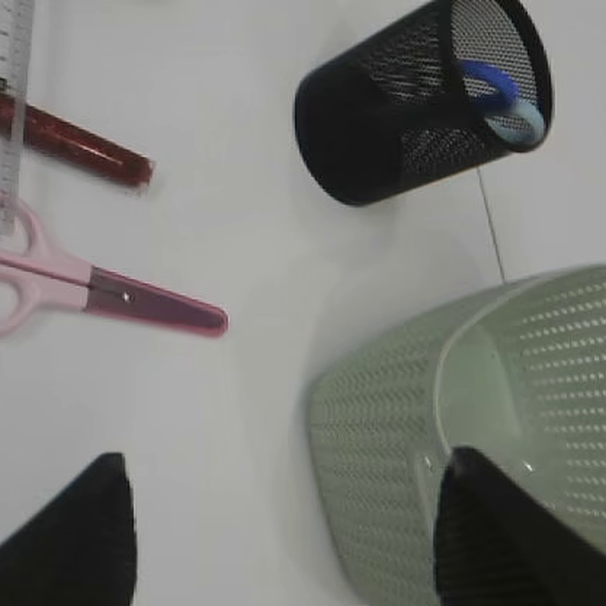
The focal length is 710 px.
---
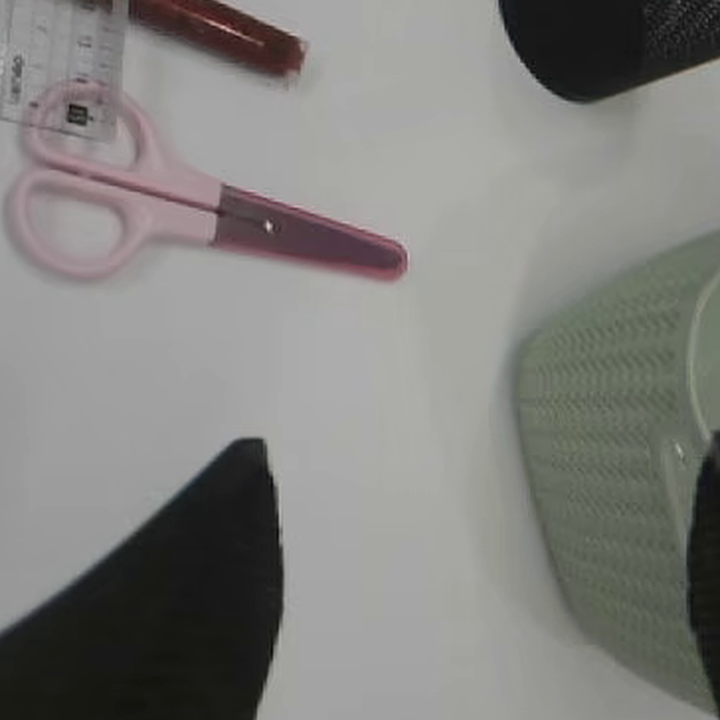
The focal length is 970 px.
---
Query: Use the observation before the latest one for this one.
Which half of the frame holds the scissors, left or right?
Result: left
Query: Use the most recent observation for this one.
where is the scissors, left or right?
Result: left
